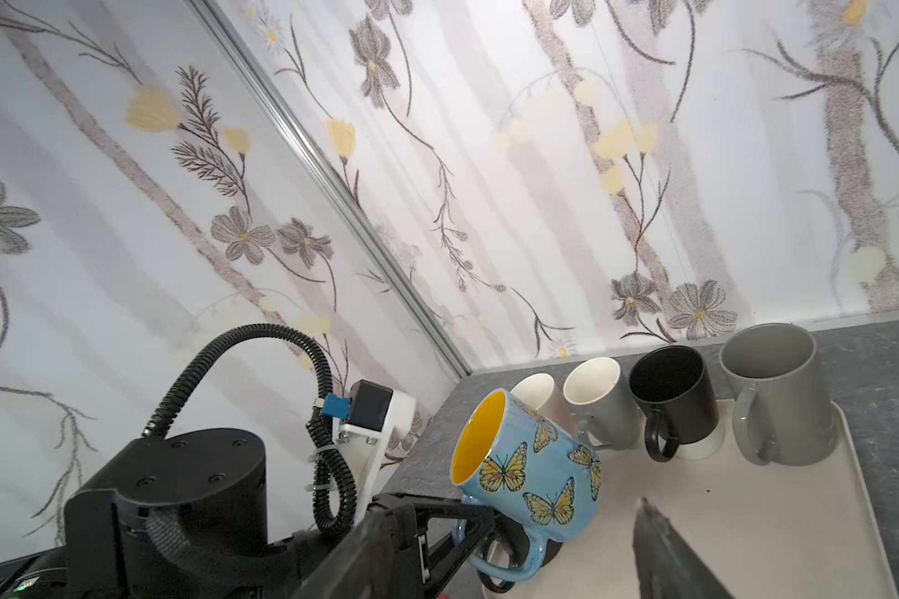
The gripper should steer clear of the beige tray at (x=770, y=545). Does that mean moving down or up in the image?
up
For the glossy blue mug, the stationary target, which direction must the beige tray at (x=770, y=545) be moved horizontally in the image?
left
